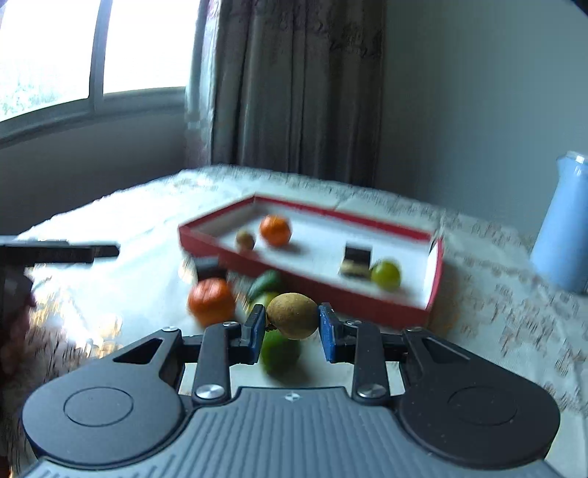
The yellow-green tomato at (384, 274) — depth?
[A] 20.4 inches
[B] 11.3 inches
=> B
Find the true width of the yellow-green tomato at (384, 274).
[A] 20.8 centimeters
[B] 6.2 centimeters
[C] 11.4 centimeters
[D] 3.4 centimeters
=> D
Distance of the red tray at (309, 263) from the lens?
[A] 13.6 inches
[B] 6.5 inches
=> A
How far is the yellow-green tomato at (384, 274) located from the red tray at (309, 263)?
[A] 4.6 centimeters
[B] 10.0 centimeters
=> B
